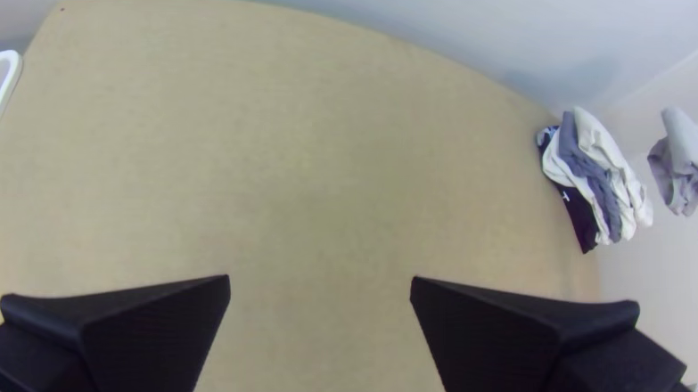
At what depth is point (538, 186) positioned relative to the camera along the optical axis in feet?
1.785

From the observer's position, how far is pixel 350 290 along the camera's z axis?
1.018ft

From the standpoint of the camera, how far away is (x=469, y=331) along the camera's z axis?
7.4 centimetres

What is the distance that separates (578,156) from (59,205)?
820 millimetres

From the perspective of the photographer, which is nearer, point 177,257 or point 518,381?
point 518,381

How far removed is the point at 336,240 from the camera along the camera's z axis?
0.321 metres

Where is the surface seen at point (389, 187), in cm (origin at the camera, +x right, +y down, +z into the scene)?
(4.9, -1.0, 37.2)

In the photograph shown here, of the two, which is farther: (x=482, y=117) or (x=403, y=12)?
(x=482, y=117)

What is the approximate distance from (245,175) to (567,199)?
66.5 centimetres

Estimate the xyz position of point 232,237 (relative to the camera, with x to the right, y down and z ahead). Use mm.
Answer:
(-110, 39, 276)

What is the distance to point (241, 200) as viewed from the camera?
0.291m

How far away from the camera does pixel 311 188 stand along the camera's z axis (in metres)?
0.327

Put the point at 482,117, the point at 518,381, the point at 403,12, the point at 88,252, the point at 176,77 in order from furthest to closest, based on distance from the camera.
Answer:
the point at 482,117 > the point at 403,12 > the point at 176,77 > the point at 88,252 > the point at 518,381

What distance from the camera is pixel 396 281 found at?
0.336m

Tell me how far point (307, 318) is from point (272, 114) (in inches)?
8.87

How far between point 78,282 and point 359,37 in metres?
0.498

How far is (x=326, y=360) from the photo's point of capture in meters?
0.275

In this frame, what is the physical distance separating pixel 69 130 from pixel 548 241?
0.766 m

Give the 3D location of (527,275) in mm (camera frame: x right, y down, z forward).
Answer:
(306, 131, 447)

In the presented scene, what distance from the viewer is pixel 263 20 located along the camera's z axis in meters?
0.378

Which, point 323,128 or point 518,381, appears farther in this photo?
point 323,128

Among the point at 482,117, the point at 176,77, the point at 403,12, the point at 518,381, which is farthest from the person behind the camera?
the point at 482,117

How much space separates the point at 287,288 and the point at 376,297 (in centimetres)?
9.9
